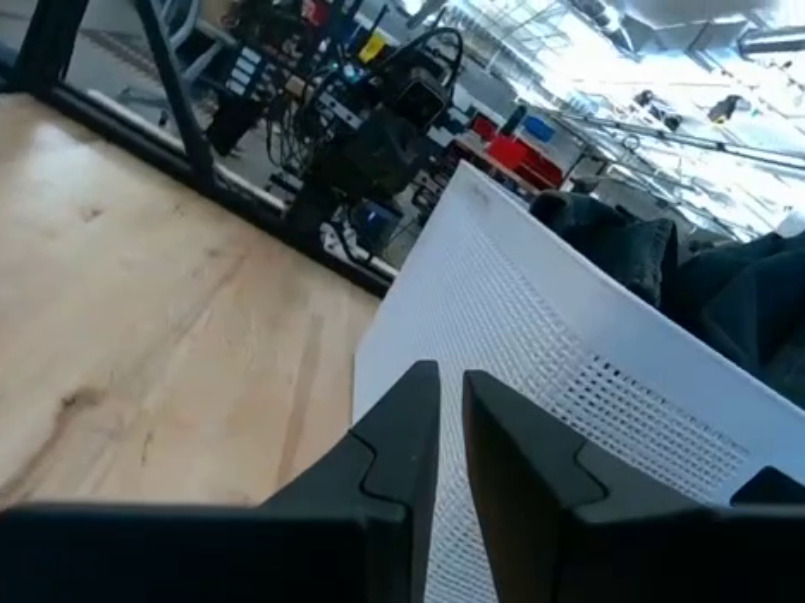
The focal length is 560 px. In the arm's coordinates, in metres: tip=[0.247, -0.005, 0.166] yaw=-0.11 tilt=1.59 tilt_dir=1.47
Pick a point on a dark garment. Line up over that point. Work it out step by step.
Dark garment: pixel (780, 299)
Spot straight below the gripper: below the picture
Gap right in the picture ≈ 0.241 m
Gap up in the picture ≈ 0.248 m
Picture right, in the arm's axes = (cos(yaw), sin(yaw)) = (cos(-0.11), sin(-0.11)) = (0.994, -0.110)
Picture up, in the arm's axes = (-sin(yaw), cos(yaw)) = (0.110, 0.994)
Move = gap right × picture right + gap up × picture up = 0.241 × (0.994, -0.110) + 0.248 × (0.110, 0.994) = (0.267, 0.220) m
New position = tip + move = (0.247, -0.005) + (0.267, 0.220) = (0.514, 0.215) m
Length of the move = √(0.267² + 0.220²) = 0.346 m
Lined up to begin with (within 0.02 m)? 0.346 ≥ 0.02, so no
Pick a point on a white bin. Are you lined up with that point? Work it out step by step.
White bin: pixel (501, 306)
Spot straight below the gripper: below the picture
Gap right in the picture ≈ 0.058 m
Gap up in the picture ≈ 0.163 m
Picture right, in the arm's axes = (cos(yaw), sin(yaw)) = (cos(-0.11), sin(-0.11)) = (0.994, -0.110)
Picture up, in the arm's axes = (-sin(yaw), cos(yaw)) = (0.110, 0.994)
Move = gap right × picture right + gap up × picture up = 0.058 × (0.994, -0.110) + 0.163 × (0.110, 0.994) = (0.076, 0.156) m
New position = tip + move = (0.247, -0.005) + (0.076, 0.156) = (0.323, 0.151) m
Length of the move = √(0.076² + 0.156²) = 0.174 m
Lined up (within 0.02 m)? 0.174 ≥ 0.02, so no
